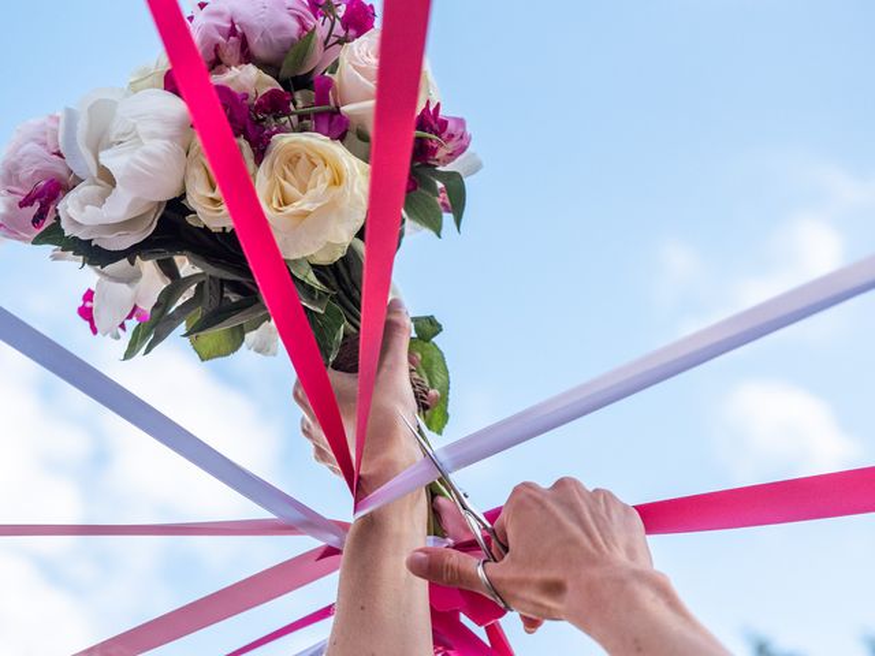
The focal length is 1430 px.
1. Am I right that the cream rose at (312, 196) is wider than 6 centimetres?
yes
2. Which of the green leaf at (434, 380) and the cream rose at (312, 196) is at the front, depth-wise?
the cream rose
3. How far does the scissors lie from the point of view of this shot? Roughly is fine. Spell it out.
eighty-six centimetres
